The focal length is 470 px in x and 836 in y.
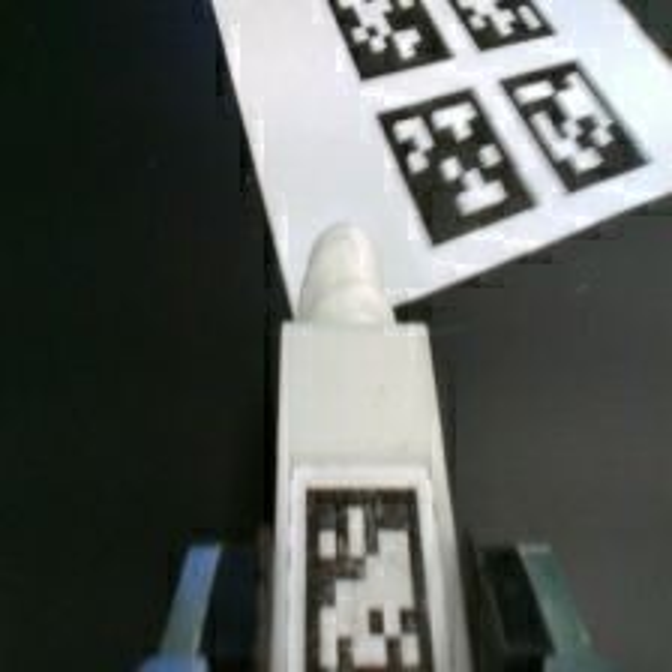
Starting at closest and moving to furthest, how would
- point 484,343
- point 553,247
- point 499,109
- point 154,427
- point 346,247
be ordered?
point 346,247 < point 154,427 < point 484,343 < point 553,247 < point 499,109

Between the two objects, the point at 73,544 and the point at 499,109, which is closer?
the point at 73,544

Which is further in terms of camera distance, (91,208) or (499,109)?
(499,109)

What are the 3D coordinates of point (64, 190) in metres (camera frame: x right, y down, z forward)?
(-0.093, -0.026, 0.159)

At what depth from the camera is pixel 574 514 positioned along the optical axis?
12.9cm

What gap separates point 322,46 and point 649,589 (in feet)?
0.55

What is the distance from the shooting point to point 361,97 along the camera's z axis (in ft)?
0.65

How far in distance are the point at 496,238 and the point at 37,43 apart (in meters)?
0.19

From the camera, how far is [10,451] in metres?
0.12

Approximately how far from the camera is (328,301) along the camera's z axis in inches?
3.87

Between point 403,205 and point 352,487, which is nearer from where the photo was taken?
point 352,487

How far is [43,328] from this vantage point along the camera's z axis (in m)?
0.14

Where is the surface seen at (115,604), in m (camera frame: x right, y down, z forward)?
(-0.051, 0.035, 0.108)

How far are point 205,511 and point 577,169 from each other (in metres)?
0.16

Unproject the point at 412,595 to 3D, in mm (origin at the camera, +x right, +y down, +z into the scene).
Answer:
(11, 23, 73)

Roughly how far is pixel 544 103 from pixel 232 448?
165 mm

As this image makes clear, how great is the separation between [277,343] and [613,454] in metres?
0.10

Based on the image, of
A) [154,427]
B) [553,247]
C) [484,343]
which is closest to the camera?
[154,427]

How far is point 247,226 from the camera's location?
161 millimetres

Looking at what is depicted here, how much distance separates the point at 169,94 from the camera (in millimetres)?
187

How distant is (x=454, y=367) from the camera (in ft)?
0.47

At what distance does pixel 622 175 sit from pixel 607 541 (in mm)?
105

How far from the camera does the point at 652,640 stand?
117 mm
